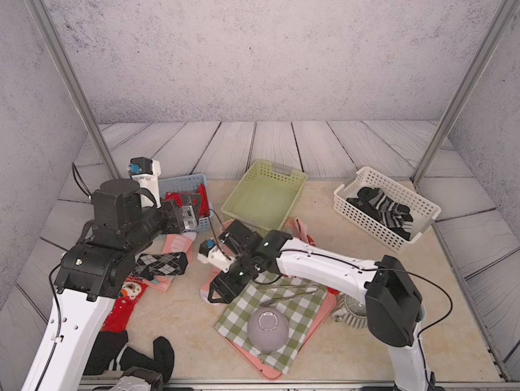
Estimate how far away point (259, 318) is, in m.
0.818
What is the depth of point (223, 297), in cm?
73.0
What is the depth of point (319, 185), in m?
1.235
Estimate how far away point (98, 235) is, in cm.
46.6
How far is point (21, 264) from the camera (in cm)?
74.7
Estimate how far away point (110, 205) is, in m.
0.440
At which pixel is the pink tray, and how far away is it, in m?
(327, 307), 0.887 m
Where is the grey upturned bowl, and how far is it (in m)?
(268, 328), 0.798 m
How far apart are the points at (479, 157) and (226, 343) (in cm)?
90.6
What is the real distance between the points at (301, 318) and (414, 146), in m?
0.760
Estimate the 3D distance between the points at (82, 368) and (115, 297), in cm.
9.3
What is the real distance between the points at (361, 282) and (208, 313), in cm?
52.3
